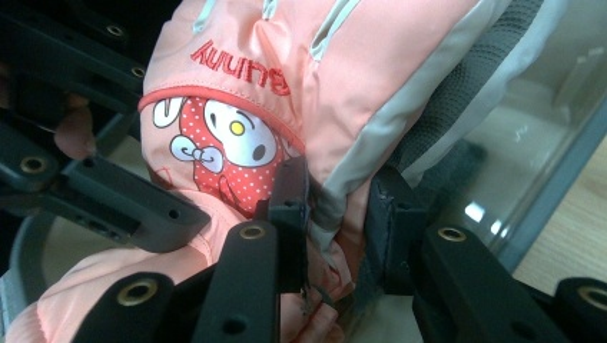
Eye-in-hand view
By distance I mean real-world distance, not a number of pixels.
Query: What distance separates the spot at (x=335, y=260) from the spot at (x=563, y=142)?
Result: 5.9 inches
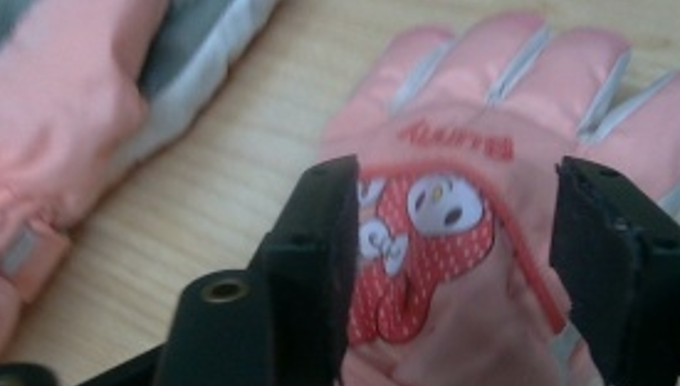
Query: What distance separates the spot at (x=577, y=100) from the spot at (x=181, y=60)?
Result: 5.1 inches
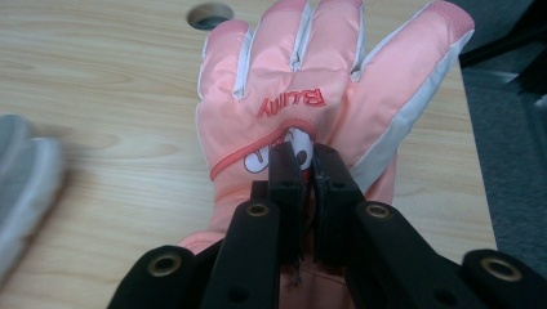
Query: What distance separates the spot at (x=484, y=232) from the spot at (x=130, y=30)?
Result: 13.8 inches
